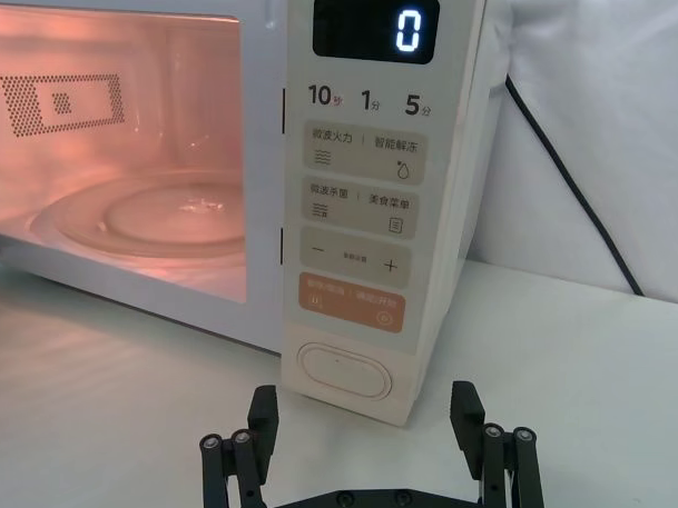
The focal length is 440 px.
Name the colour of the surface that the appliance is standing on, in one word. White
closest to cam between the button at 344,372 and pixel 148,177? That would be the button at 344,372.
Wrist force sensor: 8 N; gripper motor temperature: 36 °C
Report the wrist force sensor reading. 8 N
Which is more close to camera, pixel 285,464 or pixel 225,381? Looks like pixel 285,464.
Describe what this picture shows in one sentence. A white microwave with its interior lit and its control panel facing the camera stands on a white surface, with a black two-fingered gripper in the foreground.
